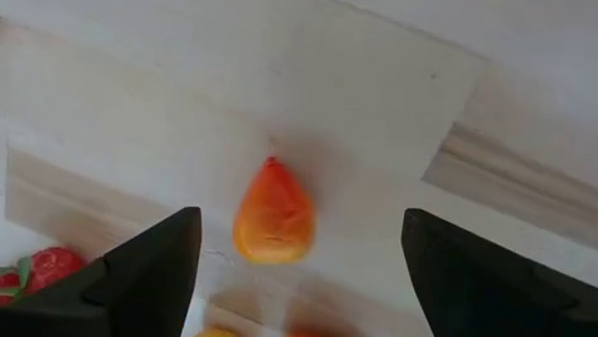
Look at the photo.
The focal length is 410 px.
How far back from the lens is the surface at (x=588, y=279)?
15.1 centimeters.
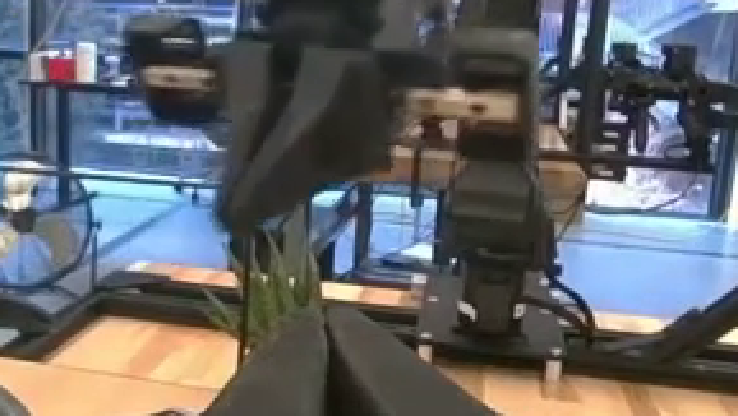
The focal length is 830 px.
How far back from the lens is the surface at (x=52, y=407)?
47.9 centimeters.
